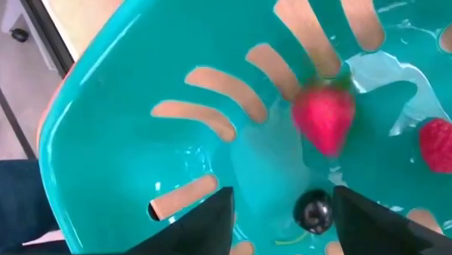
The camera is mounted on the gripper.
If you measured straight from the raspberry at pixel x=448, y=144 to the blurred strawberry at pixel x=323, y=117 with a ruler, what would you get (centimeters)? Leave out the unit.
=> 6.1
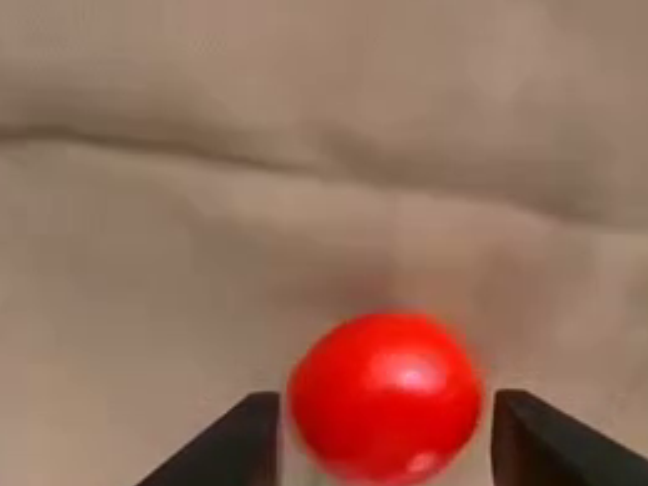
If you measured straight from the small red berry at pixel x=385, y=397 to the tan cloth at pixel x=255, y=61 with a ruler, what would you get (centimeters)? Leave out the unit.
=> 4.5
